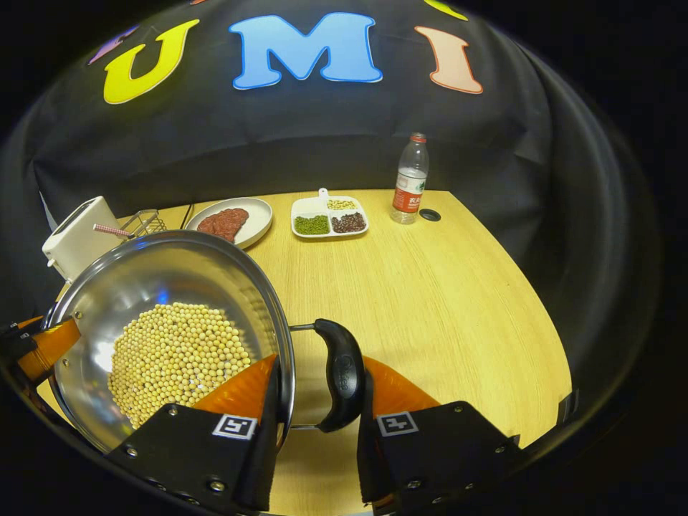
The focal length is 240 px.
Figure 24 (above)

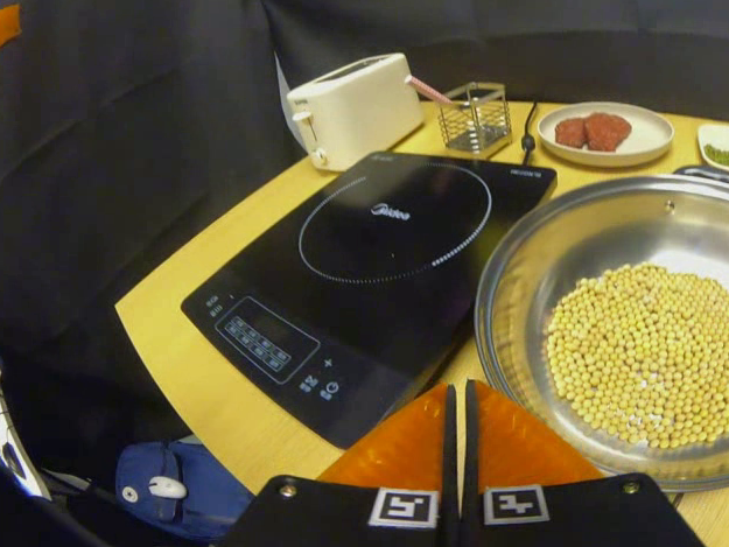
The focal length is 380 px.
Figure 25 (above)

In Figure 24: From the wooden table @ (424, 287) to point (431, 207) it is 12in.
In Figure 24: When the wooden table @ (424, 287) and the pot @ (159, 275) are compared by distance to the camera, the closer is the pot.
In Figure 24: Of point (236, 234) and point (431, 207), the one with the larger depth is point (431, 207).
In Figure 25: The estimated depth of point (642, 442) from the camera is 6in.
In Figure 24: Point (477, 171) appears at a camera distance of 23in.
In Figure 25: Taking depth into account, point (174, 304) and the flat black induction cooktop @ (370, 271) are 12in apart.
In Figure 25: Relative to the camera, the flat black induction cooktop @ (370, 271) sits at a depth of 12in.
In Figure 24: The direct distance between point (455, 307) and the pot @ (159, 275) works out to 16in.
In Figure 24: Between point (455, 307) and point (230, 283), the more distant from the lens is point (455, 307).
